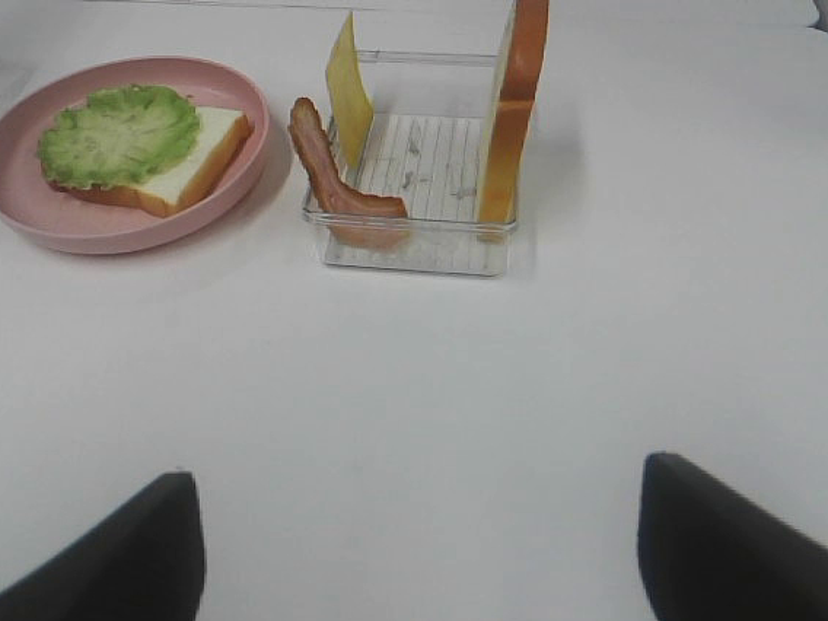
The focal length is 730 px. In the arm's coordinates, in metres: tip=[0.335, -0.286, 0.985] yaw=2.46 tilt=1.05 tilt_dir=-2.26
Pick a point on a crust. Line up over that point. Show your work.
Crust: at (524, 43)
Going straight down, the gripper lands: below the picture
Gap right in the picture ≈ 0.069 m
Gap up in the picture ≈ 0.319 m
Picture right, in the arm's axes = (cos(yaw), sin(yaw)) = (cos(2.46), sin(2.46)) = (-0.777, 0.630)
Picture up, in the arm's axes = (-sin(yaw), cos(yaw)) = (-0.630, -0.777)
Move = gap right × picture right + gap up × picture up = 0.069 × (-0.777, 0.630) + 0.319 × (-0.630, -0.777) = (-0.255, -0.204) m
Target = tip + move = (0.335, -0.286) + (-0.255, -0.204) = (0.080, -0.490) m
Length of the move = √((-0.255)² + (-0.204)²) = 0.327 m
Lined up already (within 0.02 m)? 0.327 ≥ 0.02, so no
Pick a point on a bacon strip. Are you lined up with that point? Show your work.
Bacon strip: at (337, 197)
Going straight down, the gripper lands: below the picture
Gap right in the picture ≈ -0.035 m
Gap up in the picture ≈ 0.302 m
Picture right, in the arm's axes = (cos(yaw), sin(yaw)) = (cos(2.46), sin(2.46)) = (-0.777, 0.630)
Picture up, in the arm's axes = (-sin(yaw), cos(yaw)) = (-0.630, -0.777)
Move = gap right × picture right + gap up × picture up = -0.035 × (-0.777, 0.630) + 0.302 × (-0.630, -0.777) = (-0.163, -0.257) m
Target = tip + move = (0.335, -0.286) + (-0.163, -0.257) = (0.172, -0.543) m
Length of the move = √((-0.163)² + (-0.257)²) = 0.304 m
Lined up (within 0.02 m)? 0.304 ≥ 0.02, so no
